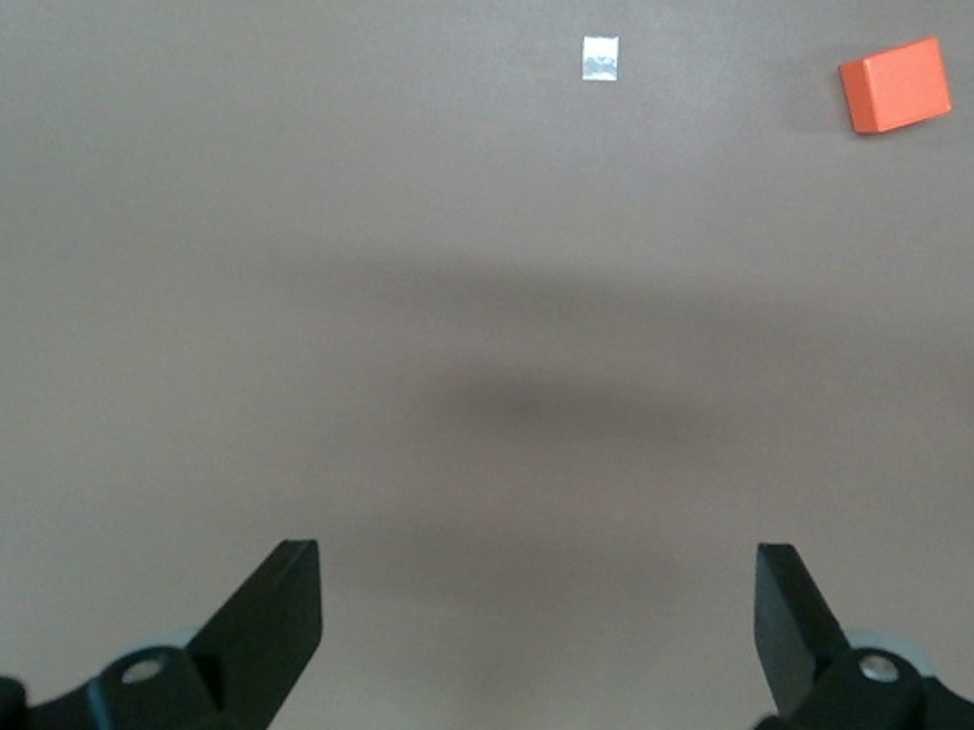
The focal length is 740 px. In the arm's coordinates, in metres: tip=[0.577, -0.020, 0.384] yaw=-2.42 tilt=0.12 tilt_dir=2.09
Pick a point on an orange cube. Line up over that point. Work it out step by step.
Orange cube: at (894, 86)
Spot straight below the gripper: (585, 255)
Gap right in the image ≈ 0.202 m
Gap up in the image ≈ 0.114 m
Image right, in the arm's axes = (cos(yaw), sin(yaw)) = (cos(-2.42), sin(-2.42)) = (-0.751, -0.661)
Image up, in the arm's axes = (-sin(yaw), cos(yaw)) = (0.661, -0.751)
Move = gap right * image right + gap up * image up = 0.202 * (-0.751, -0.661) + 0.114 * (0.661, -0.751) = (-0.076, -0.219) m
Goal = tip + move = (0.577, -0.020) + (-0.076, -0.219) = (0.501, -0.239) m
Length of the move = sqrt((-0.076)^2 + (-0.219)^2) = 0.232 m
Lined up before moving (within 0.02 m)? 0.232 >= 0.02, so no
